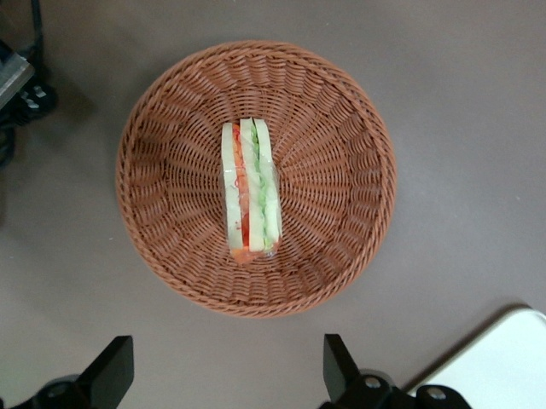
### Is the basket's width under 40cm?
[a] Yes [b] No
a

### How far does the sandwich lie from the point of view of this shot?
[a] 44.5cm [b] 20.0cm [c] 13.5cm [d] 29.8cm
d

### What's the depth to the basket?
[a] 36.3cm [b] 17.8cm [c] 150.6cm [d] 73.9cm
a

